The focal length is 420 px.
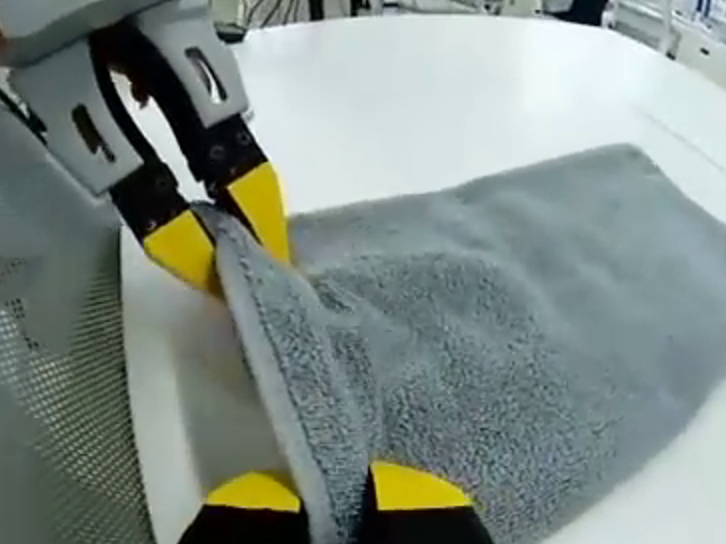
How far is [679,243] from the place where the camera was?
0.758ft

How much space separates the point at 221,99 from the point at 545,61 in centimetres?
56.2

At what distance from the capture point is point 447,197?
9.78 inches

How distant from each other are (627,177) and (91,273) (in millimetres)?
371

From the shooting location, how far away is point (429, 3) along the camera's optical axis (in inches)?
107.95

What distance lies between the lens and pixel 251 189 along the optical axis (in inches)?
6.18

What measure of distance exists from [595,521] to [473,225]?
0.162 meters

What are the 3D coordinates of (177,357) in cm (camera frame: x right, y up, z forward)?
(-8.4, -3.9, 17.6)

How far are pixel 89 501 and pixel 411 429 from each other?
0.125 m

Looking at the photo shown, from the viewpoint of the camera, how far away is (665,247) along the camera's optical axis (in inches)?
8.93

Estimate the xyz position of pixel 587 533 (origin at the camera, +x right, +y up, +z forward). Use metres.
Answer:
(0.088, -0.098, 0.122)

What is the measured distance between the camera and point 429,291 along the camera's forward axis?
7.50 inches

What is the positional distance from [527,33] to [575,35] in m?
0.186

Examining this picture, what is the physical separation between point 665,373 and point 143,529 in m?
0.239

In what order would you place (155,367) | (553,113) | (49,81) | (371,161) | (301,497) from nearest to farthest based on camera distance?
(301,497) → (49,81) → (155,367) → (371,161) → (553,113)

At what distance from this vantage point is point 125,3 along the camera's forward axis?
110 millimetres

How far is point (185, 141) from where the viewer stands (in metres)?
0.155

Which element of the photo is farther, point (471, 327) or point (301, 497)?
point (471, 327)

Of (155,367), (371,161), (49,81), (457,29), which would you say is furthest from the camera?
(457,29)

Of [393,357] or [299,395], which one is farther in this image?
[393,357]

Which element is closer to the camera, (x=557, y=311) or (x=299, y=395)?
(x=299, y=395)

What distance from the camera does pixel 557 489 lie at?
12.9 cm

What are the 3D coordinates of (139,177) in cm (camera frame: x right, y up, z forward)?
(-8.0, 3.5, 13.4)
